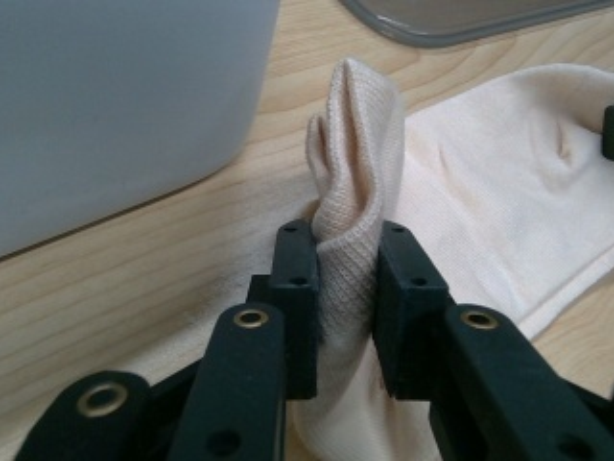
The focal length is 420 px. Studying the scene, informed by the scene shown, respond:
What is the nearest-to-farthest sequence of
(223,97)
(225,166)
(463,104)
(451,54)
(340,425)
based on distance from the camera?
1. (340,425)
2. (223,97)
3. (225,166)
4. (463,104)
5. (451,54)

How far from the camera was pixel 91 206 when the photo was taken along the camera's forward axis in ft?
0.37

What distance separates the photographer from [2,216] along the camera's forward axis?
96mm

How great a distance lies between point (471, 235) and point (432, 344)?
7.0 cm

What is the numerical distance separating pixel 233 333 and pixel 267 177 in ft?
0.29

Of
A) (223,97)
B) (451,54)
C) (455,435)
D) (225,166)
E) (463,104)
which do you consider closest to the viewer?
(455,435)

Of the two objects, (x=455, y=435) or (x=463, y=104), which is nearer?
(x=455, y=435)

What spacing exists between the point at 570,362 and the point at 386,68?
14.7cm

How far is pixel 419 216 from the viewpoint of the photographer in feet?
0.44

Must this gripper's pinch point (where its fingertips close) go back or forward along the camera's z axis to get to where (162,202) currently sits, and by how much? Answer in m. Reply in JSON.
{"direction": "forward", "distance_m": 0.019}

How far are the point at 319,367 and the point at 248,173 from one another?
79mm

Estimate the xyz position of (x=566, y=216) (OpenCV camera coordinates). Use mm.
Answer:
(99, -6, 159)

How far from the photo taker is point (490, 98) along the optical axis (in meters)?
0.18

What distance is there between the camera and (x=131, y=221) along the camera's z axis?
0.415 ft

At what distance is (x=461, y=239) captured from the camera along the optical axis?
0.437 ft

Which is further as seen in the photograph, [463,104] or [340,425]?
[463,104]

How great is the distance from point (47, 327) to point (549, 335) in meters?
0.14

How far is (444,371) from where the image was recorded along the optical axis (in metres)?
0.07

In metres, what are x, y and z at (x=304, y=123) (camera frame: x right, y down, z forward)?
(-0.001, -0.043, 0.168)

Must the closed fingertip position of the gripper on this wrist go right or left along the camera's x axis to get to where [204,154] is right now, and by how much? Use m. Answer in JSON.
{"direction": "left", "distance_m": 0.039}

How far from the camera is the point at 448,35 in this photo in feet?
0.75

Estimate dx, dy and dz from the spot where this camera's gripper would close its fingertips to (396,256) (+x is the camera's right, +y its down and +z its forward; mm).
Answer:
(11, -2, -28)

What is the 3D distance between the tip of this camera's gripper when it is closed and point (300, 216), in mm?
33

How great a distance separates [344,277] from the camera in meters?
0.09

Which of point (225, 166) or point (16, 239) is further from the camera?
point (225, 166)

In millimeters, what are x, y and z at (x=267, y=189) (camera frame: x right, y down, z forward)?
(-14, -14, 146)
